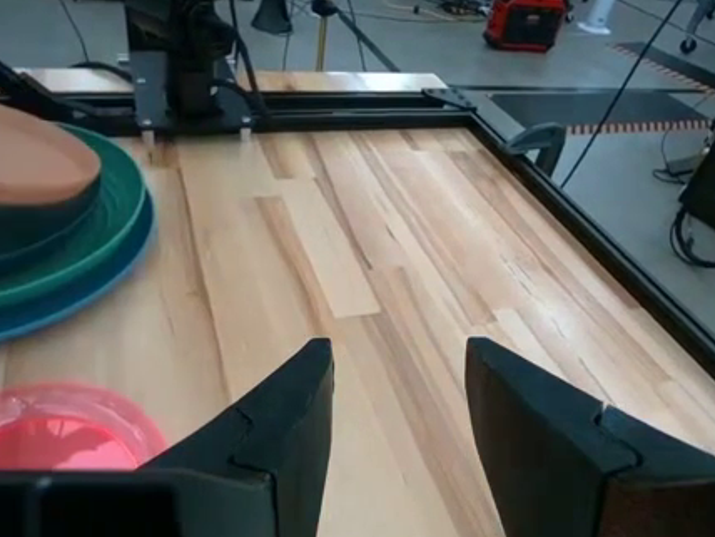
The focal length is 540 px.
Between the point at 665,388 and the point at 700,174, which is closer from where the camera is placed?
the point at 665,388

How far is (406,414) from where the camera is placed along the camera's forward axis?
0.378 metres

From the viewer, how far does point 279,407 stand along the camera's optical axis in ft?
0.239

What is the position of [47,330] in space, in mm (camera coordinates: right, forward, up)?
(-220, 382, -44)

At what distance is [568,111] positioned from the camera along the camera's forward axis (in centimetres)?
297.3

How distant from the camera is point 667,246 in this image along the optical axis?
2.112 metres

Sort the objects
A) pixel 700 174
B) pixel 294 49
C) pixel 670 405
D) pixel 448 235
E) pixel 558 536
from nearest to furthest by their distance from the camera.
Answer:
1. pixel 558 536
2. pixel 670 405
3. pixel 448 235
4. pixel 700 174
5. pixel 294 49

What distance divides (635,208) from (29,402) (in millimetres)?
2431

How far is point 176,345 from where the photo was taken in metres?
0.392

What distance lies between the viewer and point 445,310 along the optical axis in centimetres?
46.4

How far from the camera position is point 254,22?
123.01 inches

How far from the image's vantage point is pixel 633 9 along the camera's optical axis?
190.59 inches

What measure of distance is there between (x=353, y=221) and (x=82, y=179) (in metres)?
0.244

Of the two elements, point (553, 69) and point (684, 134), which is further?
point (553, 69)

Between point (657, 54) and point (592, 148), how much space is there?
6.757ft

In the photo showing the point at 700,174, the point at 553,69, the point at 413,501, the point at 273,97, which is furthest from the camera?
the point at 553,69

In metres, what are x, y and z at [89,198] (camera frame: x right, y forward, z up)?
(-0.223, 0.447, 0.058)

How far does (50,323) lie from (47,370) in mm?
43

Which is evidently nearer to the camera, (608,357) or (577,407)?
(577,407)

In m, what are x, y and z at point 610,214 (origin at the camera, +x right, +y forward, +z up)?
(1.042, 2.221, 0.221)

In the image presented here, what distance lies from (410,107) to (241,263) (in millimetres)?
400

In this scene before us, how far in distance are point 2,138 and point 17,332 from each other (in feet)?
0.531

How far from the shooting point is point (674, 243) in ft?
7.009
